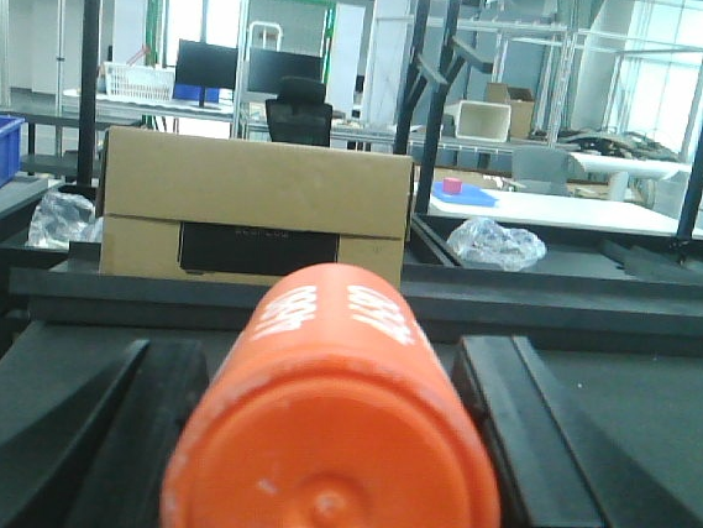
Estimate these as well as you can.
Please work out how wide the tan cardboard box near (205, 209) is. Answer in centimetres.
Just about 21.3 centimetres.

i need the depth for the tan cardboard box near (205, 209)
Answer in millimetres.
Somewhere near 898 millimetres.

